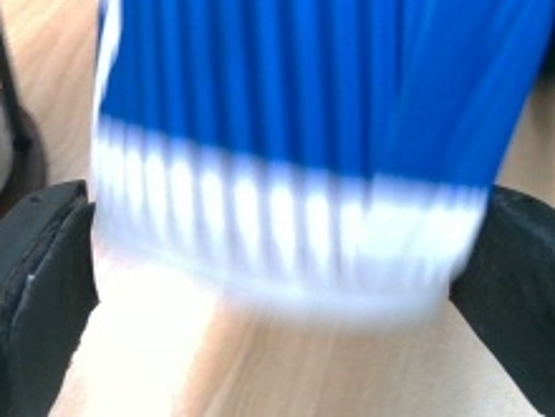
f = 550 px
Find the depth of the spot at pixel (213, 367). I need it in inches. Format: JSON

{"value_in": 7.6}

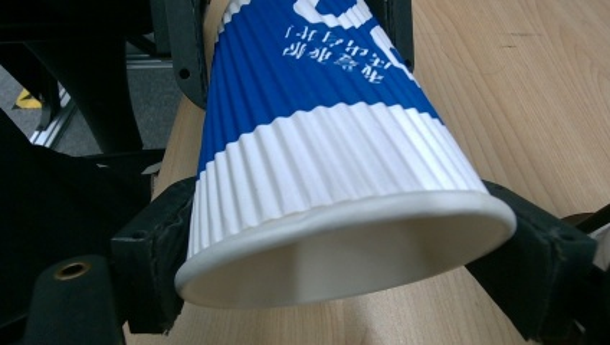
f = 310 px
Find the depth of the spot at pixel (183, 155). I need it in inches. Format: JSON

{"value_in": 8.7}

